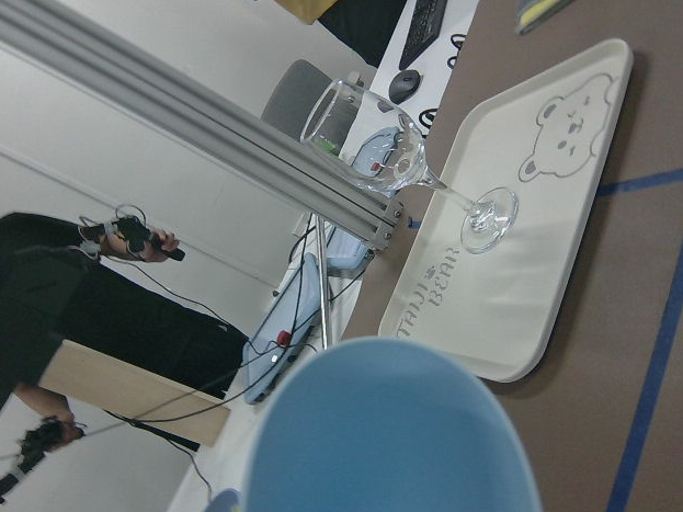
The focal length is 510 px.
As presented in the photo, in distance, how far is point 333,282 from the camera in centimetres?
98.9

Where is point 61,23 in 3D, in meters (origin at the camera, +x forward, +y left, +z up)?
(0.492, 0.271, 0.226)

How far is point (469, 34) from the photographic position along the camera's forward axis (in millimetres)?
742

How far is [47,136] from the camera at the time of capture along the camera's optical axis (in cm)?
211.3

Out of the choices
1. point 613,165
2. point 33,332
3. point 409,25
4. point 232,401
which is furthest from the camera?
point 409,25

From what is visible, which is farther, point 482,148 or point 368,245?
point 368,245

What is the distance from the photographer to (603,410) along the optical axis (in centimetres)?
30.6

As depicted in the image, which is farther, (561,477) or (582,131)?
(582,131)

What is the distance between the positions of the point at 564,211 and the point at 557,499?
0.22 m

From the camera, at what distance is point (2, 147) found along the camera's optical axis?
6.704 feet

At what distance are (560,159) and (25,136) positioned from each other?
7.370ft

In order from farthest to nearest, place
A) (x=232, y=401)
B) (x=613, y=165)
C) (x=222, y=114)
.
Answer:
(x=232, y=401), (x=222, y=114), (x=613, y=165)

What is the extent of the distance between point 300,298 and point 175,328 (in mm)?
621

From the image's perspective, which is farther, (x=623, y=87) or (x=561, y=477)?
(x=623, y=87)

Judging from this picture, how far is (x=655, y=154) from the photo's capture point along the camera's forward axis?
36.1 centimetres

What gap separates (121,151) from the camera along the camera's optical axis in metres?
2.23

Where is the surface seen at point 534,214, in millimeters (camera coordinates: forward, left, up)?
(439, -166, 36)

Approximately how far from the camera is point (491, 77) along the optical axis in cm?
62.3

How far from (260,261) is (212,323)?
93.3 centimetres

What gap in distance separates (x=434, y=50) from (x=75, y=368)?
1016mm

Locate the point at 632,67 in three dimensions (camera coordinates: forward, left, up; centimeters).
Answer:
(42.1, -24.0, 15.6)

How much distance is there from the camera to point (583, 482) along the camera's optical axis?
0.970 feet

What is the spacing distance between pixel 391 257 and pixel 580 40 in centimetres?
30.0
